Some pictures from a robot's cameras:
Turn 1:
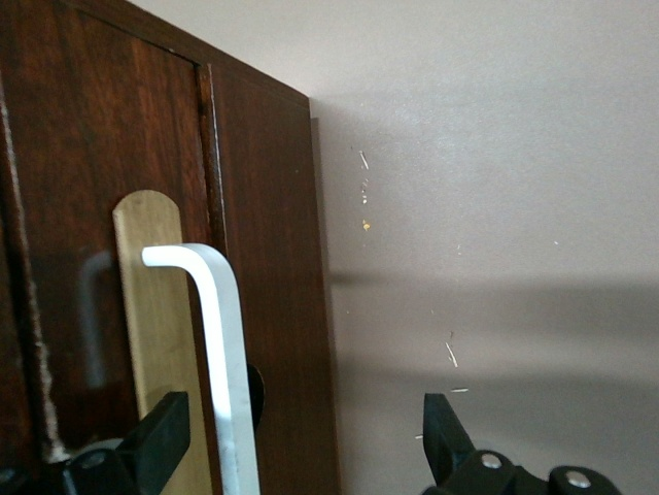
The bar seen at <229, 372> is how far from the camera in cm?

It's about 13.8 centimetres away.

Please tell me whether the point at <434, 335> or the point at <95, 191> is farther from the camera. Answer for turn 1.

That's the point at <434, 335>.

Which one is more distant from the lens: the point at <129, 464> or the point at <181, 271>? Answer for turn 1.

Farther: the point at <181, 271>

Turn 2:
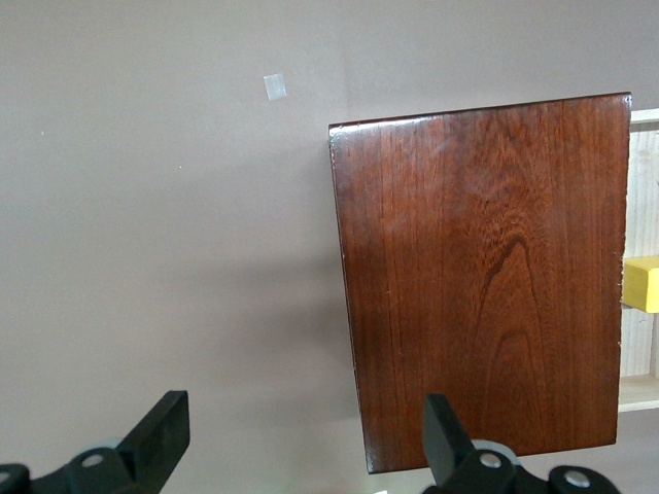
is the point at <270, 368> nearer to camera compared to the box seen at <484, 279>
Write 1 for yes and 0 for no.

0

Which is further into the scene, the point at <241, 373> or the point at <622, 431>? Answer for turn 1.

The point at <622, 431> is deeper.

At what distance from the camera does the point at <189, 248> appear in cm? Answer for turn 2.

56.1 centimetres or so.

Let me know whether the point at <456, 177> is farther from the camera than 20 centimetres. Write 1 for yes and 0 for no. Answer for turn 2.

1

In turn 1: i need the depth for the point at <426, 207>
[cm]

Maybe 25.8 centimetres.

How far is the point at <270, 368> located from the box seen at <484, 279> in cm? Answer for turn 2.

Just about 36.6 centimetres.

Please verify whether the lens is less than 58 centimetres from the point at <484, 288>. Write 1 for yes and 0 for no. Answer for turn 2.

1

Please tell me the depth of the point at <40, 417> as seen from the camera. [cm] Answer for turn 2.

Estimated at 60.9 centimetres.

